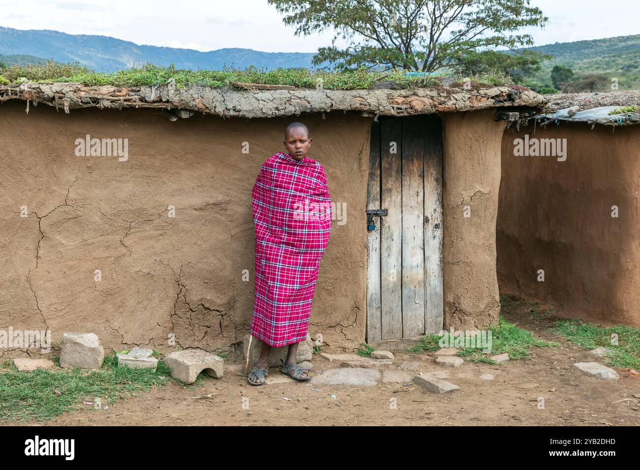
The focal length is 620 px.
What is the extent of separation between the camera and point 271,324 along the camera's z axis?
16.2 ft

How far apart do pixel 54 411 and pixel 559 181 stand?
598 centimetres

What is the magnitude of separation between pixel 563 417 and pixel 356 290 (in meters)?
2.05

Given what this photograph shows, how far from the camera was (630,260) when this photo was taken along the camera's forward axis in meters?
6.62

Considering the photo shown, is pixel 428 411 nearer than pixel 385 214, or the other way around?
pixel 428 411

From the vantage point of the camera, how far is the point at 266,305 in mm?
4980

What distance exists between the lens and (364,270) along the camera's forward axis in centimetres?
569

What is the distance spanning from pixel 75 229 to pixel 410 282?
10.1 ft

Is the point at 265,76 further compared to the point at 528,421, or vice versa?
the point at 265,76

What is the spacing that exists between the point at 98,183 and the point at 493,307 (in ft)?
12.7

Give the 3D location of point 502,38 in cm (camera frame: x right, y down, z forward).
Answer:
(620, -670, 2111)

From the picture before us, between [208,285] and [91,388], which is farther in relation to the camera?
[208,285]

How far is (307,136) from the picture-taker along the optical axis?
488 centimetres

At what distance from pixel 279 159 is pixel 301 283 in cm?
101

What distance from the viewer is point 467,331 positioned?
20.1 ft

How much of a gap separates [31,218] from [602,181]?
575cm

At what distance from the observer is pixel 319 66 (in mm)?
21844

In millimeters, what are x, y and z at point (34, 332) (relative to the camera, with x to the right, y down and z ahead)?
(-2277, 776, 4957)

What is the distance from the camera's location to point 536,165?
7.82 metres

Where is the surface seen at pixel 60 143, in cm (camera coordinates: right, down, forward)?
(-203, -72, 486)

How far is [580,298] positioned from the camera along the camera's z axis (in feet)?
23.5
